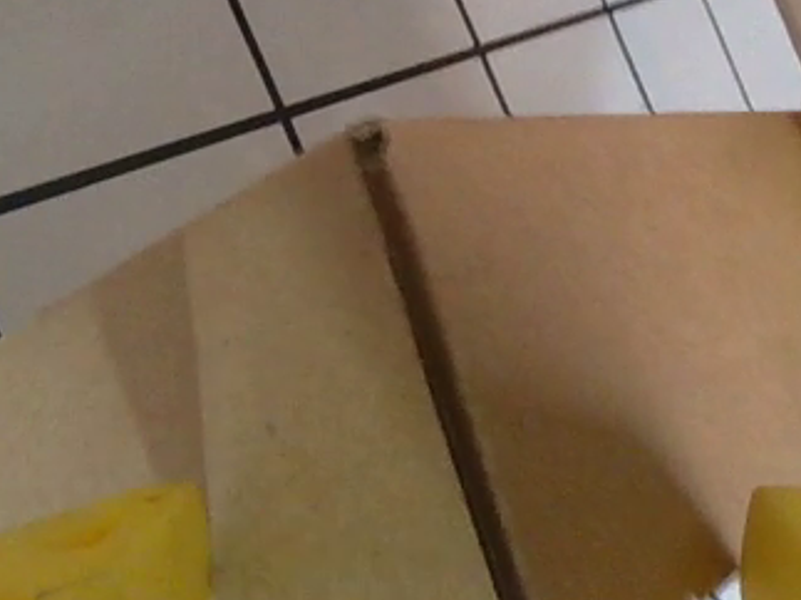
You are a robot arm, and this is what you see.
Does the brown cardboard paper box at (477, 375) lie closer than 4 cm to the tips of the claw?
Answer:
Yes.
